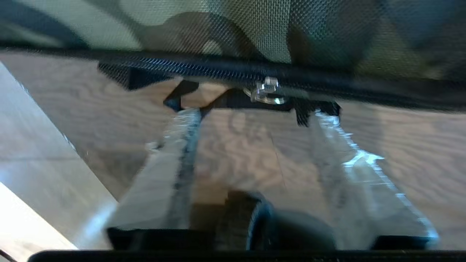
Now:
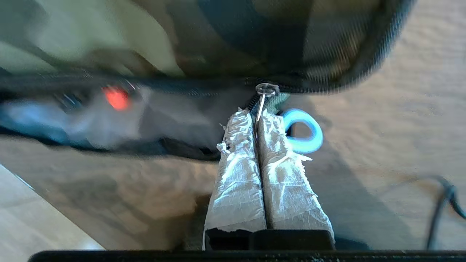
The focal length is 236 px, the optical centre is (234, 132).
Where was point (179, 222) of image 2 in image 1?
[206, 210]
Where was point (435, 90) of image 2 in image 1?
out of view
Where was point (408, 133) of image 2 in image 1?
out of view
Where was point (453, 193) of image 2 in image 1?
out of view
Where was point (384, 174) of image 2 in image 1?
[452, 214]
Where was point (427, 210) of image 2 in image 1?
out of view
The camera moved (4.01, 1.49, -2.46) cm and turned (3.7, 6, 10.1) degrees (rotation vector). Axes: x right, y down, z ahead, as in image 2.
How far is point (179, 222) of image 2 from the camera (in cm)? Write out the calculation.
Same point in image 1: (206, 210)
Lens distortion: small
Corrected for the turn = (206, 210) rotated by (-3.7, -6, -10.1) degrees = (196, 235)
Parallax in x = 196 − 179 = 17 px
Pixels from centre = 196 − 234 = -38 px
Depth = (focal length × move right − pixels from centre × move ahead) / parallax = (236 × 4.01 − (-38) × (-2.46)) / 17 = (946.36 − 93.48) / 17 = 852.88 / 17 = 50.2 cm
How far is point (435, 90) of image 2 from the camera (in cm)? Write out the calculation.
Same point in image 1: out of view, so can't triangulate
Depth ≈ 26.6 cm
